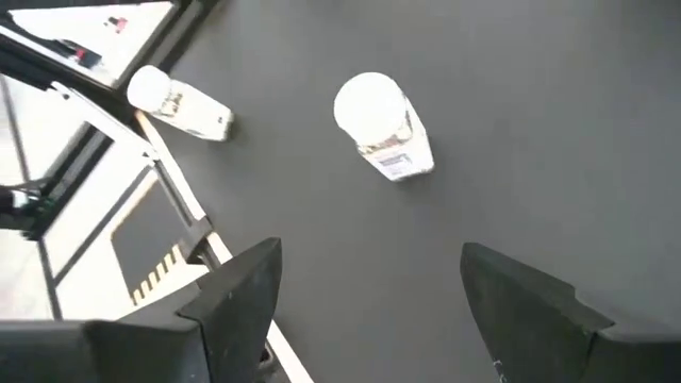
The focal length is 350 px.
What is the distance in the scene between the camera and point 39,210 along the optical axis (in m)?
0.554

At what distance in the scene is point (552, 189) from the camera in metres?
0.263

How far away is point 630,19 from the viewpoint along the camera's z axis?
0.266 m

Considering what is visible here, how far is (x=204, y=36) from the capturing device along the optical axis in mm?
502

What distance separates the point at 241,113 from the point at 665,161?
1.341 ft

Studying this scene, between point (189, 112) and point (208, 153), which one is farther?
point (208, 153)

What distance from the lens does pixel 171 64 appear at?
20.53 inches

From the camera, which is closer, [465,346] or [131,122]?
[465,346]

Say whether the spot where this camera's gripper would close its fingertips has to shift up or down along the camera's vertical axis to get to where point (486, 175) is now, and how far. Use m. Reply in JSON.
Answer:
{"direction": "up", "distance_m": 0.034}

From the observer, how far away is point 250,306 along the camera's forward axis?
77mm

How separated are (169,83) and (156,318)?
1.180 ft

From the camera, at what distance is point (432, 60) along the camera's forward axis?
33.2cm

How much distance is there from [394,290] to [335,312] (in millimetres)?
60

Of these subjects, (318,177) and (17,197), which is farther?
(17,197)

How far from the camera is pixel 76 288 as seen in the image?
6.209 ft

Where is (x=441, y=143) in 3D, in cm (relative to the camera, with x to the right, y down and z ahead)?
(9.0, -4.5, 31.1)

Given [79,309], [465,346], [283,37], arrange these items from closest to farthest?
1. [465,346]
2. [283,37]
3. [79,309]

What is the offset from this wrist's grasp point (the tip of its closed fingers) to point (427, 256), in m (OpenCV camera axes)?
(0.062, 0.036, 0.185)

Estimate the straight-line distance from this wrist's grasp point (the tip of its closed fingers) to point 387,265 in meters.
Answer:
0.206

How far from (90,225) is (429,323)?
226.3 centimetres

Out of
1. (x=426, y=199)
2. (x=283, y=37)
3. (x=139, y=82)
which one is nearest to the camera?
(x=426, y=199)

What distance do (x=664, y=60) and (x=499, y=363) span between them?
0.958ft

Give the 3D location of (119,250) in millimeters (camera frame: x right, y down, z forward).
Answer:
(-1163, 299, 1796)

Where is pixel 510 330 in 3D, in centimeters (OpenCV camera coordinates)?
(4.0, 3.2, 8.1)

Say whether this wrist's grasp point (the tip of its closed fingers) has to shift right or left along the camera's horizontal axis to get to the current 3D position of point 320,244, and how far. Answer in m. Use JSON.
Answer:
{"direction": "left", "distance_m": 0.031}

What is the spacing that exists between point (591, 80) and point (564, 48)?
0.118 feet

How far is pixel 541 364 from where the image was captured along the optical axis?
7.2cm
